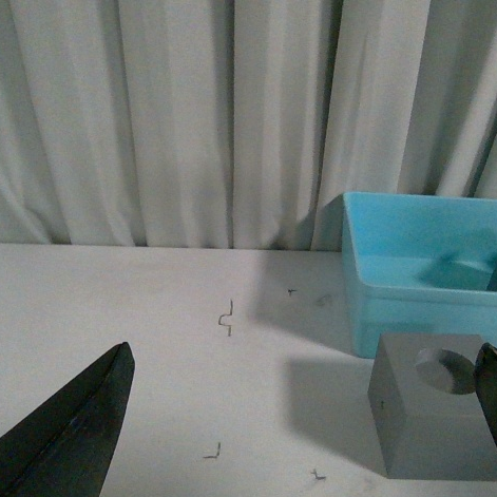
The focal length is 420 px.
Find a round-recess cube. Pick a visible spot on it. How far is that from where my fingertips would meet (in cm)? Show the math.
Where the fingertips would meet: pixel (294, 348), depth ~ 10.2 cm
Round-recess cube: pixel (434, 403), depth ~ 30.9 cm
Forward = object depth - fingertip depth = 30.9 - 10.2 = 20.7 cm
Right of the fingertips ~ 12.2 cm
Down from the fingertips ~ 8.5 cm
Straight-line distance = sqrt(forward**2 + right**2 + down**2) = sqrt(20.7**2 + 12.2**2 + 8.5**2) = 25.5 cm
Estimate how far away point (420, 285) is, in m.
0.579
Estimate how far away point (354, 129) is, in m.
0.533
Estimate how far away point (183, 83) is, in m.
0.516
